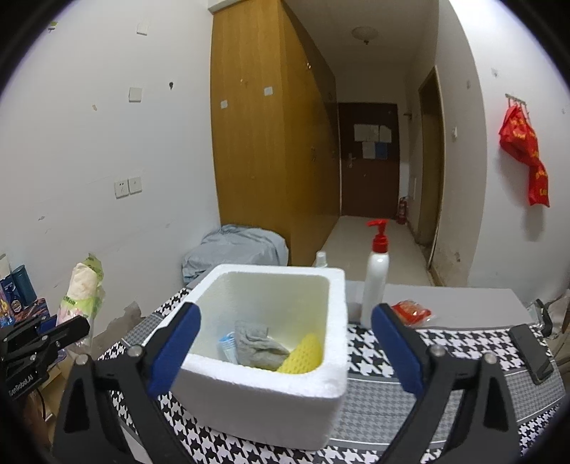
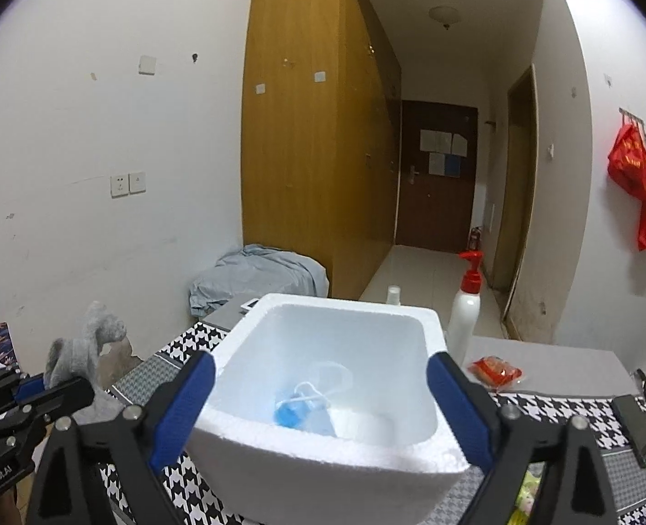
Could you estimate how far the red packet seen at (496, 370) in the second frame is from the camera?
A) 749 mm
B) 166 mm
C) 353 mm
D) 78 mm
C
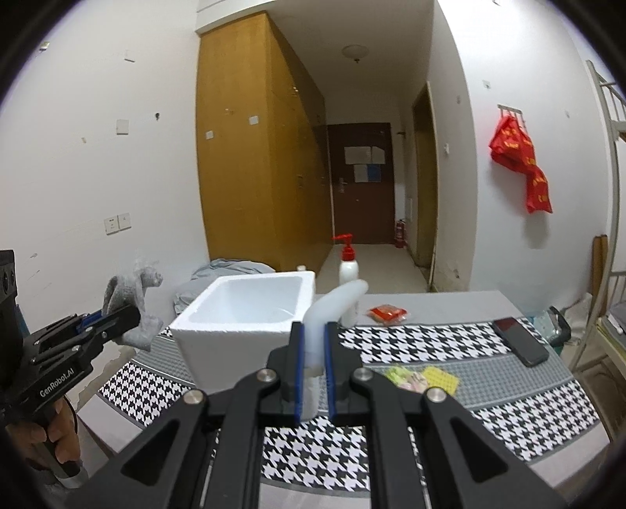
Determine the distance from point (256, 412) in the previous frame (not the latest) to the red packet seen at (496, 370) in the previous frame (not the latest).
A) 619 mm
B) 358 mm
B
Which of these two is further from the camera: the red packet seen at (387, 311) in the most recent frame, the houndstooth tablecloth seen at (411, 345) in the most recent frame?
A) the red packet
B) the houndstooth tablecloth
A
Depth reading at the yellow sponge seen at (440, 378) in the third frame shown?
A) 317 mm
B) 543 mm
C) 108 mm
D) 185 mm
A
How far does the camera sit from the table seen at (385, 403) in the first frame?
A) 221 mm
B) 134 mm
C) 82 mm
A
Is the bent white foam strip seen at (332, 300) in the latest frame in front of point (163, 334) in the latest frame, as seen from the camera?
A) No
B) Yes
B
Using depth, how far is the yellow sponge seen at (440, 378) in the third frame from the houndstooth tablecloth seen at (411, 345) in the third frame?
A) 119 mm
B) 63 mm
A
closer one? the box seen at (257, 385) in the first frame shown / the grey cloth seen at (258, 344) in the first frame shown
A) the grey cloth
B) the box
B
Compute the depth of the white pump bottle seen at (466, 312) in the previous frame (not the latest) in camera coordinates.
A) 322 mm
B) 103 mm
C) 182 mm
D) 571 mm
A
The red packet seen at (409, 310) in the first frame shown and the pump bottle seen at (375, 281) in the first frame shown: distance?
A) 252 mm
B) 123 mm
B
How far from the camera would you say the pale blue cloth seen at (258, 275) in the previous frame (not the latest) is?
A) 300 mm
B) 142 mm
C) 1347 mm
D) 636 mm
C
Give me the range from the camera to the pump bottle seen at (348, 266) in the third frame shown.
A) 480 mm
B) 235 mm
A
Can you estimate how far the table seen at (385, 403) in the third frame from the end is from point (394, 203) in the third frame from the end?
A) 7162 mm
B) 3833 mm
B
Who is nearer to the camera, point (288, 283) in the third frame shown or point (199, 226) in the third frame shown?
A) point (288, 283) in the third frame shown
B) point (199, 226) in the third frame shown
A
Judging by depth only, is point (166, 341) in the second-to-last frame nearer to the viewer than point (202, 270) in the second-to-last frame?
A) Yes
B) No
A
